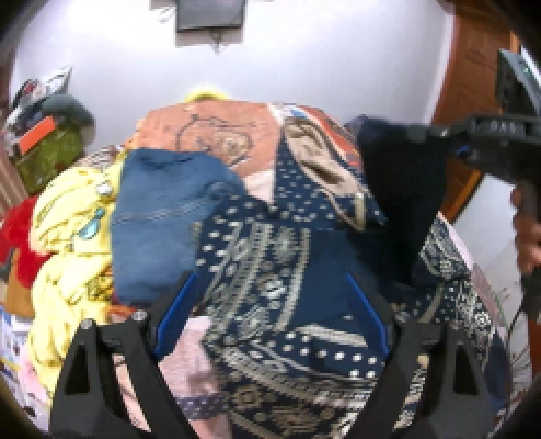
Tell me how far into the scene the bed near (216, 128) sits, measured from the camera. Around 531 millimeters.
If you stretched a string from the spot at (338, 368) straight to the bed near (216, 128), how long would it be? Approximately 589 millimeters.
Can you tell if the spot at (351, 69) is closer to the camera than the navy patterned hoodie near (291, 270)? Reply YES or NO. NO
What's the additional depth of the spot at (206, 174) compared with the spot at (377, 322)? My estimate is 251 millimeters.
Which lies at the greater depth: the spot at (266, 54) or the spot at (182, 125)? The spot at (266, 54).
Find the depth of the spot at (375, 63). I'd say 1125 millimeters.
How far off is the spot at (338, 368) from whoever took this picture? Roughly 165 millimeters.
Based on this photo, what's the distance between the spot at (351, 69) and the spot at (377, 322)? They're about 1664 millimeters apart.
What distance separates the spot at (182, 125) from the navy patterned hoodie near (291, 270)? They're about 457 millimeters apart.
